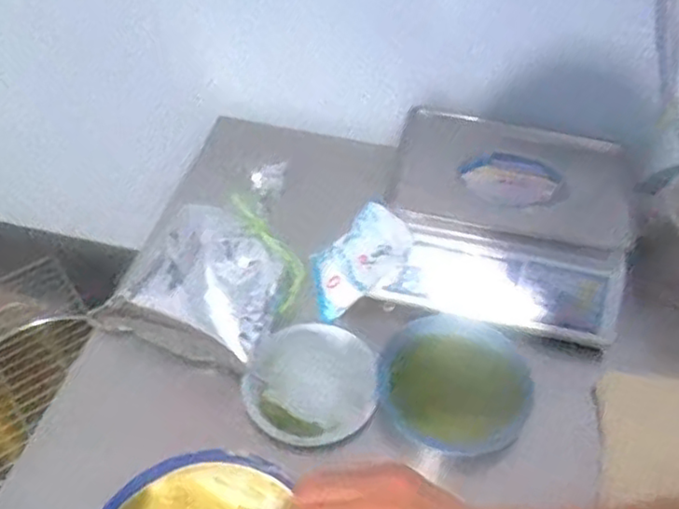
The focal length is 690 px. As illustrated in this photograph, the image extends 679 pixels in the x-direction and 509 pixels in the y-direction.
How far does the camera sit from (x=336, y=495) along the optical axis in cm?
40.0

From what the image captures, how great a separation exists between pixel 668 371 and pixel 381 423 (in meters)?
0.388

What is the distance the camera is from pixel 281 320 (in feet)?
2.962

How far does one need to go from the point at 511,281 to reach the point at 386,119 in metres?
0.379

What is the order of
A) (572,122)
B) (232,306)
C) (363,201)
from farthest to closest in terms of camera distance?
(363,201) → (572,122) → (232,306)

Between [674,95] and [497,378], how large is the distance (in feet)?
1.531

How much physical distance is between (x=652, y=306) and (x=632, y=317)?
0.032 meters

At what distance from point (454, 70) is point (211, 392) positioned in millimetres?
609

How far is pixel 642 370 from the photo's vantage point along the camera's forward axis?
890 mm

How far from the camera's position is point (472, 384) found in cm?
90.2

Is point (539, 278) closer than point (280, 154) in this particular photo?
Yes

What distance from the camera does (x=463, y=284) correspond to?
93.8cm

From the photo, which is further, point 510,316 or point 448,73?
point 448,73

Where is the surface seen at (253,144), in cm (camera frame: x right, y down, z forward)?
(-16.8, -21.5, 134.3)

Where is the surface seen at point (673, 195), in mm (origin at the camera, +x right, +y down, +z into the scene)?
(498, -88, 1009)

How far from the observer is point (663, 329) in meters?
0.947

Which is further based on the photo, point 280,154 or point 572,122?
point 280,154

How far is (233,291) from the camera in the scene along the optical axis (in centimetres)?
86.1

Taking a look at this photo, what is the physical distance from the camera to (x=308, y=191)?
1.411 meters

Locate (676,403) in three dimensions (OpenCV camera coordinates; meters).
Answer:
(0.445, 0.196, 0.891)

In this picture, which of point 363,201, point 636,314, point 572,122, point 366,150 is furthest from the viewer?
point 363,201

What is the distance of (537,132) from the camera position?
1028 millimetres

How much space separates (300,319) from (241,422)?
154 millimetres
